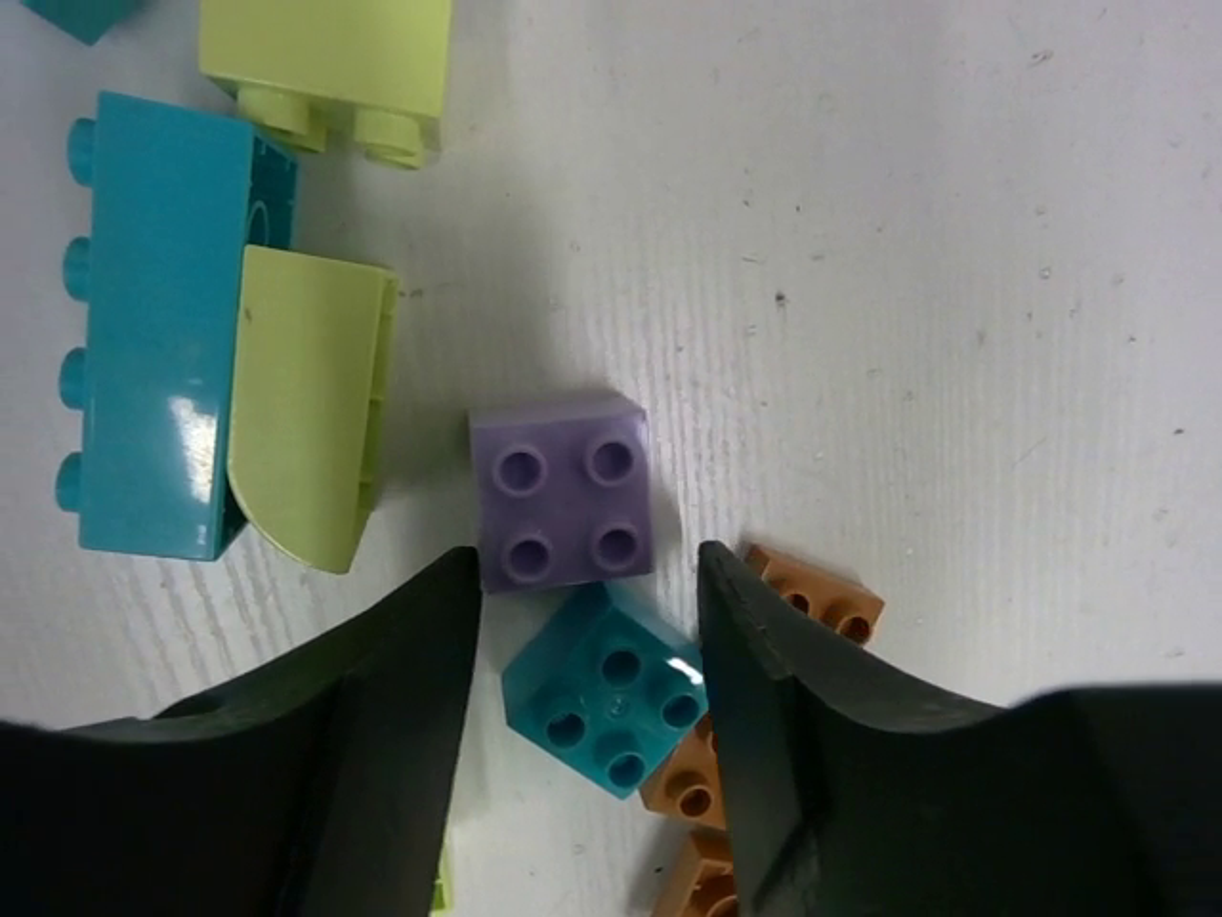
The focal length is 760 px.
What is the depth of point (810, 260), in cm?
15.2
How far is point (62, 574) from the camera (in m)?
0.14
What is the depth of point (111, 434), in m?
0.10
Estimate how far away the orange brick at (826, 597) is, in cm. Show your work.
Actual size ≈ 3.1 cm
Opposite edges: (747, 558), (875, 622)
Apparent size = √((875 − 747)² + (622 − 558)²) = 143 px
Depth = focal length × actual size / apparent size = 760 × 3.1 / 143 = 16.5 cm
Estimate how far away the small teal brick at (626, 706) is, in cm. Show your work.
Actual size ≈ 3.5 cm
Opposite edges: (541, 633), (673, 747)
Apparent size = √((673 − 541)² + (747 − 633)²) = 174 px
Depth = focal length × actual size / apparent size = 760 × 3.5 / 174 = 15.3 cm
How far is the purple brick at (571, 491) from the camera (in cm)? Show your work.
Actual size ≈ 3.0 cm
Opposite edges: (479, 499), (649, 486)
Apparent size = √((649 − 479)² + (499 − 486)²) = 170 px
Depth = focal length × actual size / apparent size = 760 × 3.0 / 170 = 13.4 cm
